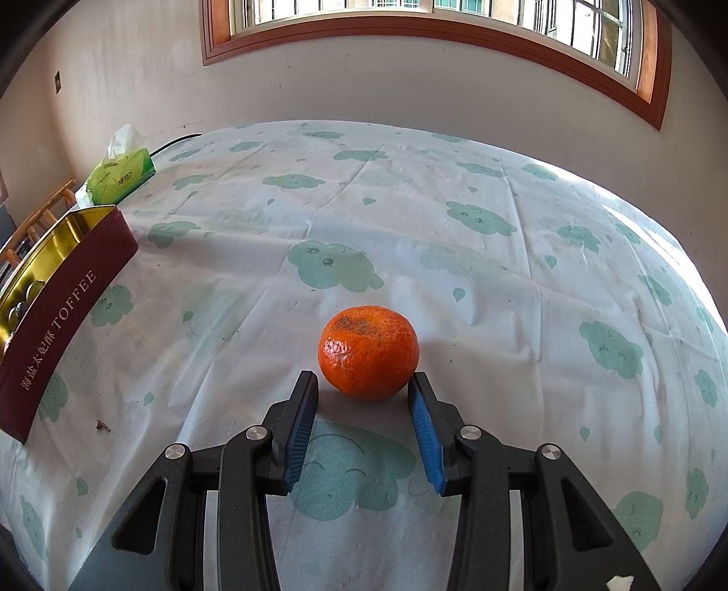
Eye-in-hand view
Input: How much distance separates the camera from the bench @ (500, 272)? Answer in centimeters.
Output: 17.1cm
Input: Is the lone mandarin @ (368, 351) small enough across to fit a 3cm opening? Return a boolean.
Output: false
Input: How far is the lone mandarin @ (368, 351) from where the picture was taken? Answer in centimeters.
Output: 10.3cm
